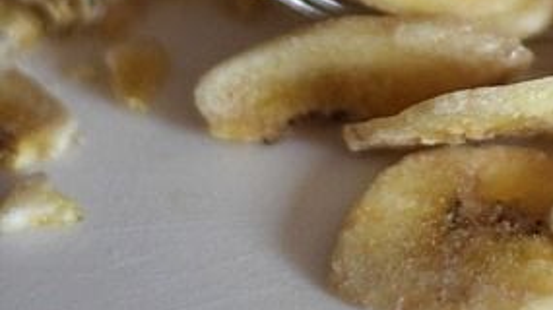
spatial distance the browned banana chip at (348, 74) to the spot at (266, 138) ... 0.4 inches
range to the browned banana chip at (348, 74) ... 12.6 inches
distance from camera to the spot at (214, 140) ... 12.7 inches
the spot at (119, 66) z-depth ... 13.0 inches
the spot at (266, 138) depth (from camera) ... 12.6 inches
